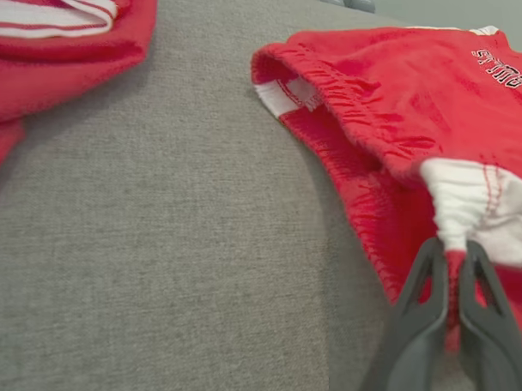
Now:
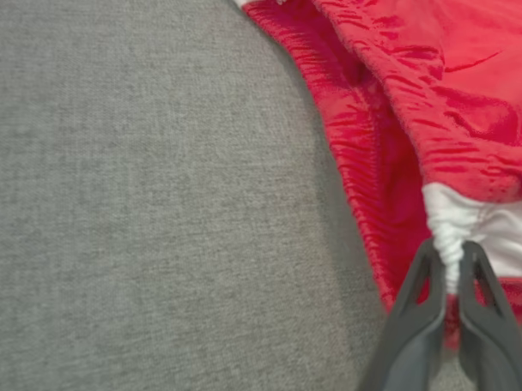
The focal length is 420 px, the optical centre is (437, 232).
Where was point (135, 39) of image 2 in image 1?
[176, 262]
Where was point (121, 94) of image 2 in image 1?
[169, 345]
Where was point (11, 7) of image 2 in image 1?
[39, 231]
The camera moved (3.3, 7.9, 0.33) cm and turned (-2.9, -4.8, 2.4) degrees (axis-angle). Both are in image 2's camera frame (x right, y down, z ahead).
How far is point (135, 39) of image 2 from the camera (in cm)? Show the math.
In image 1: (176, 262)
Lens distortion: too large to triangulate
Depth by eye ≈ 15.2 cm
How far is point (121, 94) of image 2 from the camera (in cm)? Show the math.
In image 1: (169, 345)
Lens distortion: too large to triangulate
Depth by eye ≈ 13.7 cm
